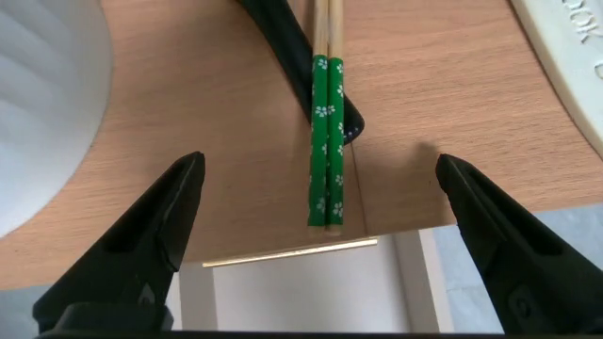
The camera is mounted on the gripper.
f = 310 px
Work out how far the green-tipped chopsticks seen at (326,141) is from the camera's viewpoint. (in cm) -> 13.9 centimeters
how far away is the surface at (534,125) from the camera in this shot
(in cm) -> 16.4 centimeters
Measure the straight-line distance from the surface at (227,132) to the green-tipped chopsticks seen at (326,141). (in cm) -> 5.6 centimeters
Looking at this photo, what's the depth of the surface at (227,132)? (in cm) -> 16.3 centimeters
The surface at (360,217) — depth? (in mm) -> 155 millimeters
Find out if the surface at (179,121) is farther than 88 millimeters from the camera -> yes
